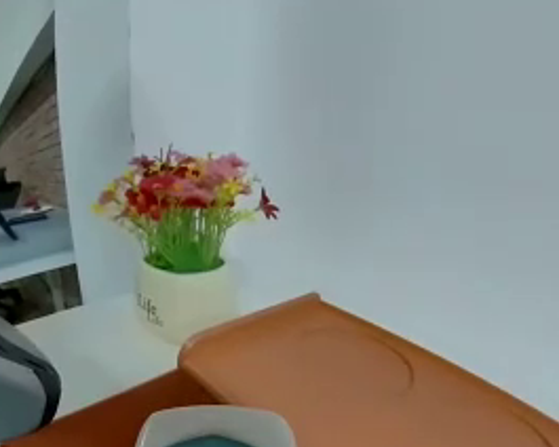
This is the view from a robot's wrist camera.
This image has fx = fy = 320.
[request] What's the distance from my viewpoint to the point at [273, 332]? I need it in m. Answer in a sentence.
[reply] Relative to the camera, the point at [273, 332] sits at a depth of 0.218 m.
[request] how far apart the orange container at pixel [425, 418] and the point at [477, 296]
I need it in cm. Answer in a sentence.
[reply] The 3D distance between the orange container at pixel [425, 418] and the point at [477, 296] comes to 23.8 cm.
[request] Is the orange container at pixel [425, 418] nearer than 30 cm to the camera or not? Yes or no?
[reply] yes
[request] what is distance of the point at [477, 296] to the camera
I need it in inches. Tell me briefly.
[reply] The point at [477, 296] sits 13.4 in from the camera.
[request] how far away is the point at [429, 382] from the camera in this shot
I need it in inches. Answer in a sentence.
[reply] Seen from the camera, the point at [429, 382] lies at a depth of 7.1 in.
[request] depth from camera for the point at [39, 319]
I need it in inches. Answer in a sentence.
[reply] The camera sees the point at [39, 319] at a depth of 12.6 in.
